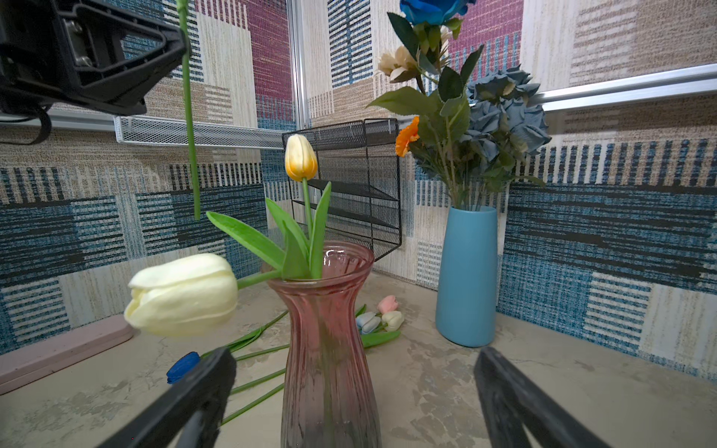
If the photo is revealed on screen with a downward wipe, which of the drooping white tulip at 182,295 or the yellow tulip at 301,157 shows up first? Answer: The yellow tulip.
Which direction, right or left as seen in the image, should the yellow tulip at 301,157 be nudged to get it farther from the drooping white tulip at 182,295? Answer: Right.
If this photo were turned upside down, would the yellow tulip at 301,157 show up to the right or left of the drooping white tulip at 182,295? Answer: Left.
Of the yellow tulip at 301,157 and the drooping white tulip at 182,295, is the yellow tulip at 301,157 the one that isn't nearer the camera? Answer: Yes.
